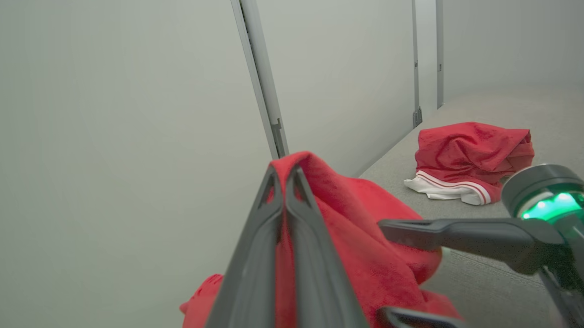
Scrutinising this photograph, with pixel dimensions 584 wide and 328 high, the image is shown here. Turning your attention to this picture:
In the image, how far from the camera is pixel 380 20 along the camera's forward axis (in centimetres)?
105.8

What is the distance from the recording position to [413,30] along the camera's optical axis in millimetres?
1307

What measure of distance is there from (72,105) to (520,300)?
0.756 m

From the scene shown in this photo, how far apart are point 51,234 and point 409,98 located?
158.0 centimetres

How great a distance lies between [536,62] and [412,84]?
1.796 feet

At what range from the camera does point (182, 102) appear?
0.537 m

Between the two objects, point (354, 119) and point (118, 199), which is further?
point (354, 119)

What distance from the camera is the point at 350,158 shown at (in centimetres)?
106.4

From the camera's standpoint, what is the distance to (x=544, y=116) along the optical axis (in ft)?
2.088

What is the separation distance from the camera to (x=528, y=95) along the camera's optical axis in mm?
802

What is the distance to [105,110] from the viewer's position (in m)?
0.440

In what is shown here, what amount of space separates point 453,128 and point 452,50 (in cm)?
108.0

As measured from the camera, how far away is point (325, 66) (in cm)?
84.9

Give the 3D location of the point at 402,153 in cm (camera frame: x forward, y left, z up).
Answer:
(67.2, -30.7, 3.0)

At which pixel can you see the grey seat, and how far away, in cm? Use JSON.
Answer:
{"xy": [558, 112], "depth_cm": 64.0}

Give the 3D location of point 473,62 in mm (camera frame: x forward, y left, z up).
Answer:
(1190, -920, 516)

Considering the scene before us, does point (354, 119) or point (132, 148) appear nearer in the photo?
point (132, 148)
